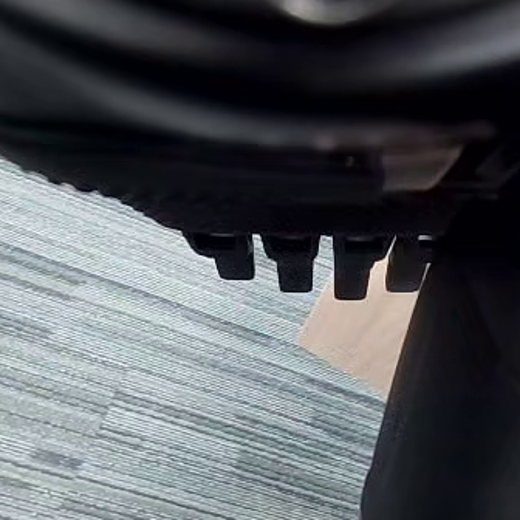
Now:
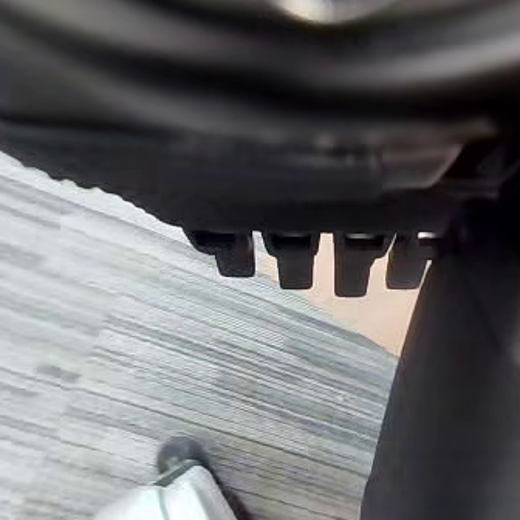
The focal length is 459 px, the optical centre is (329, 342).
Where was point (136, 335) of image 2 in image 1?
[146, 412]
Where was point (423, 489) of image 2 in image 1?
on the gripper
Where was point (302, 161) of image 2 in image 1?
on the gripper
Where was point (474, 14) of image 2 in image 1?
on the gripper
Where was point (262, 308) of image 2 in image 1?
[283, 379]
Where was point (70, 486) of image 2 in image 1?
out of view
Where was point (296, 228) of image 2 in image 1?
on the gripper
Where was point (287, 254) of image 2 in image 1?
on the gripper
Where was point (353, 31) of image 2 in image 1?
on the gripper
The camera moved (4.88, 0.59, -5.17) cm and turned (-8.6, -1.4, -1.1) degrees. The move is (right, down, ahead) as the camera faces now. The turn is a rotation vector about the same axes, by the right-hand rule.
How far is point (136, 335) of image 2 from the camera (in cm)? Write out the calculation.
Match in image 1: (146, 412)
Lens distortion: small
Without the rotation = (146, 412) rotated by (8.6, 1.4, 1.1) degrees = (160, 339)
Parallax in x = 160 - 136 = 24 px
Pixels from centre = 160 - 329 = -169 px
Depth = (focal length × move right - pixels from centre × move ahead) / parallax = (459 × 4.88 - (-169) × (-5.17)) / 24 = (2239.92 - 873.73) / 24 = 1366.19 / 24 = 56.9 cm
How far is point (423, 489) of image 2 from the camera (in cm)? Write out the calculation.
Match in image 1: it moves with the camera, so can't triangulate
Depth by eye ≈ 5.8 cm
